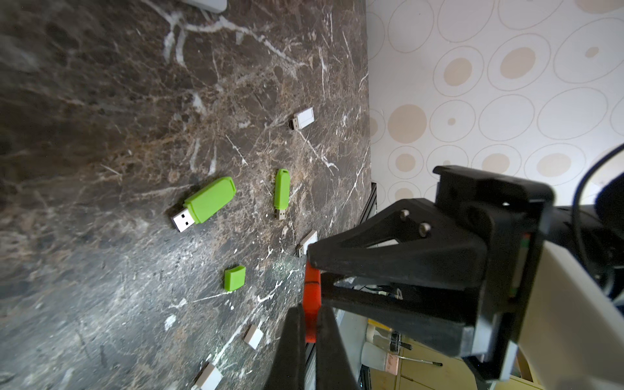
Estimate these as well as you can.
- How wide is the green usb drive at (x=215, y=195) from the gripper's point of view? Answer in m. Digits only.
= 0.02
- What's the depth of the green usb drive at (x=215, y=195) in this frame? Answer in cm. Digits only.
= 17
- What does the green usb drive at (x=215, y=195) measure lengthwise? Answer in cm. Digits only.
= 5
